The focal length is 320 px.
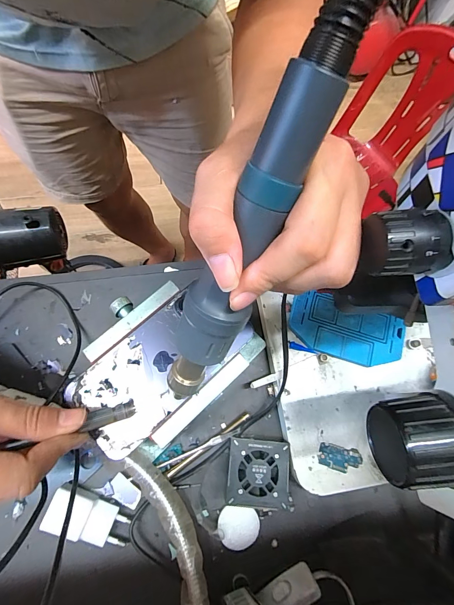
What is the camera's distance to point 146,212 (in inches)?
35.18

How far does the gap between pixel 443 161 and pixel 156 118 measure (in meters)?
0.475

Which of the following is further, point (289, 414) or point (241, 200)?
point (289, 414)

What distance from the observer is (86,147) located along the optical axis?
1.811 feet

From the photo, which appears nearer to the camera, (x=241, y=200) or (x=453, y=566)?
(x=241, y=200)

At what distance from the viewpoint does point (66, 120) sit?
491 millimetres

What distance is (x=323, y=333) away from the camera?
1.066ft

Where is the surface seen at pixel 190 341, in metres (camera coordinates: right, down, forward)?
(-0.023, 0.025, 0.199)

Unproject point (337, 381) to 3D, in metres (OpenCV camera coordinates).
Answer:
(0.112, 0.080, 0.321)

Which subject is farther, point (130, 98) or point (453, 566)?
point (130, 98)

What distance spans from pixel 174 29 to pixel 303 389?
0.482 m

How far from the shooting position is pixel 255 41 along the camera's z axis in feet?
0.870

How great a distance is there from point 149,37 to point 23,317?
38.6 cm

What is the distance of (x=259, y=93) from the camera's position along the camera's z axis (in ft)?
0.754

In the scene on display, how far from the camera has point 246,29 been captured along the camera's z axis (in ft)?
0.913

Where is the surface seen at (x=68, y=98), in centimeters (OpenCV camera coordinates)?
(-22.8, -29.4, 45.3)

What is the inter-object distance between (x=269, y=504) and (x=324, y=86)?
0.310 metres

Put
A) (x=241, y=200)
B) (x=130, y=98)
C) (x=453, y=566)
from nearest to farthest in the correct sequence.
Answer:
(x=241, y=200), (x=453, y=566), (x=130, y=98)

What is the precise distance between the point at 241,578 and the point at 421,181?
1.141ft

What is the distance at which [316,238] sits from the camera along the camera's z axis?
0.465 feet

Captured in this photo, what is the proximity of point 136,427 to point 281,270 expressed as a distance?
0.186 m

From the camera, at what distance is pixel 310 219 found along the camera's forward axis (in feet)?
0.465

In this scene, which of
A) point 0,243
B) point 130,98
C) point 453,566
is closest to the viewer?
point 453,566
